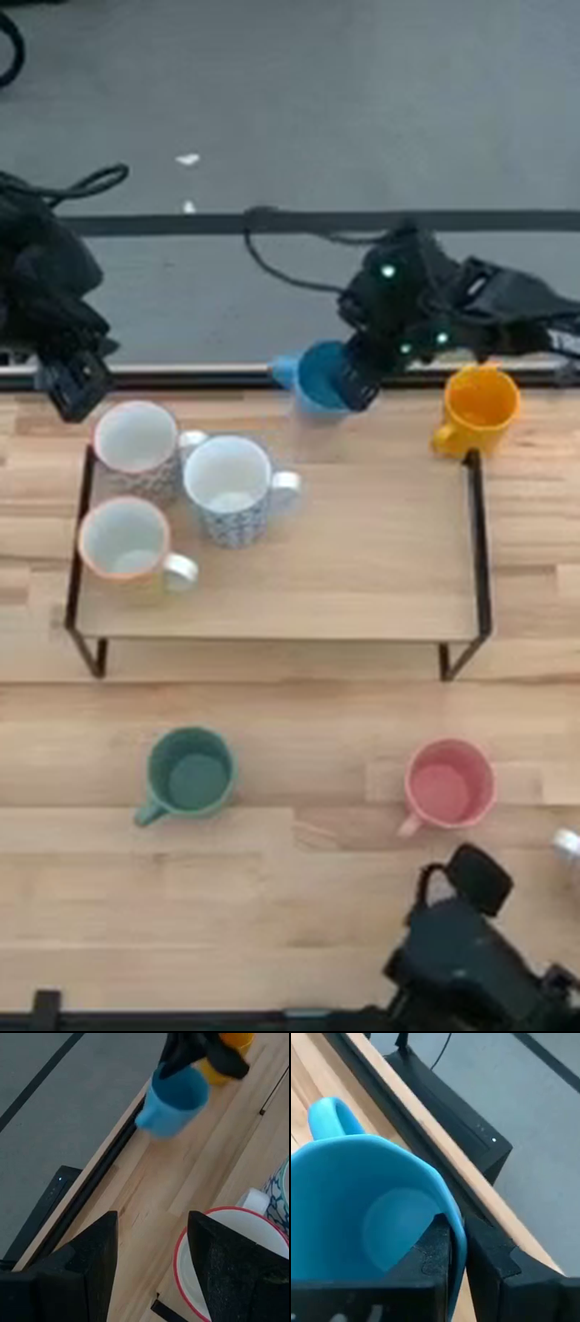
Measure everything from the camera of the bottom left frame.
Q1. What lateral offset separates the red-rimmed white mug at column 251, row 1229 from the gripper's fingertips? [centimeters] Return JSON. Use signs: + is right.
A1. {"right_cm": 7.5}

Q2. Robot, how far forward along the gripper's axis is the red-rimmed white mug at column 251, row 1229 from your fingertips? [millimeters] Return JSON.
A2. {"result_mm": 68}

